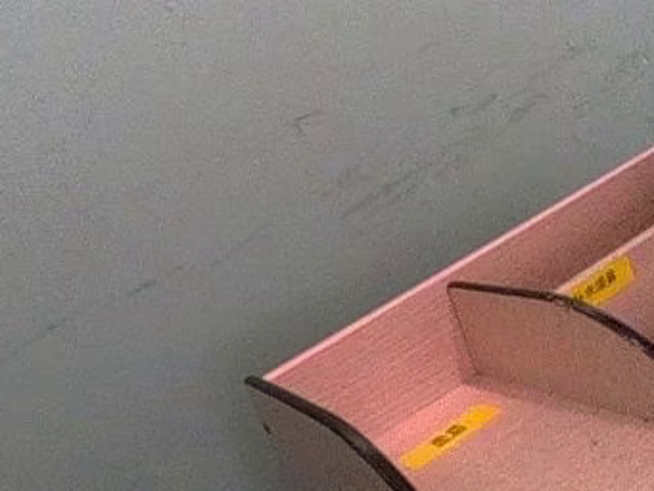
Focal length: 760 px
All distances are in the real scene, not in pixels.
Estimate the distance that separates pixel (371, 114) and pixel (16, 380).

23.3 cm

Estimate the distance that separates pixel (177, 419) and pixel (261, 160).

14.3 cm

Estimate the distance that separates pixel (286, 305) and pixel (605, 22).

26.9 cm

